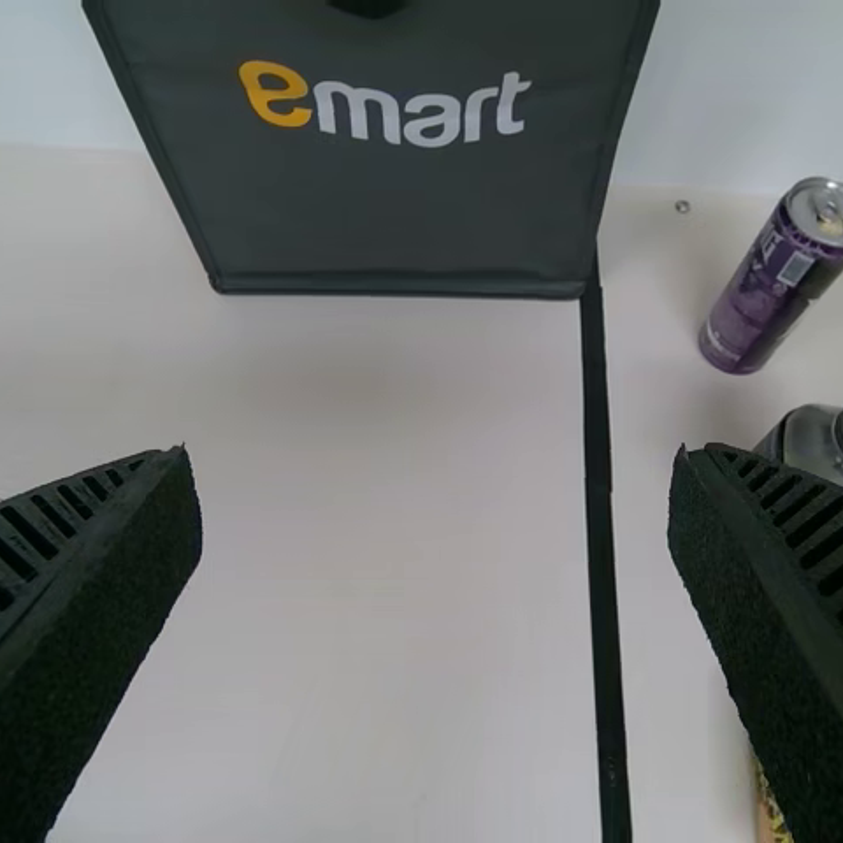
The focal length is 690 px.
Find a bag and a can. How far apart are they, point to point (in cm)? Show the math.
Bag: at (352, 144), depth ≈ 38.6 cm
Can: at (821, 227), depth ≈ 41.0 cm
Gap in the image plane ≈ 27.8 cm
Depth gap = 41.0 − 38.6 = 2.4 cm
Straight-line distance = √(gap in the image plane² + depth gap²) = √(27.8² + 2.4²) = 27.9 cm
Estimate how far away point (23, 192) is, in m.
0.568
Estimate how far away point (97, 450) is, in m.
0.474
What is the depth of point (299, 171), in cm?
40.9
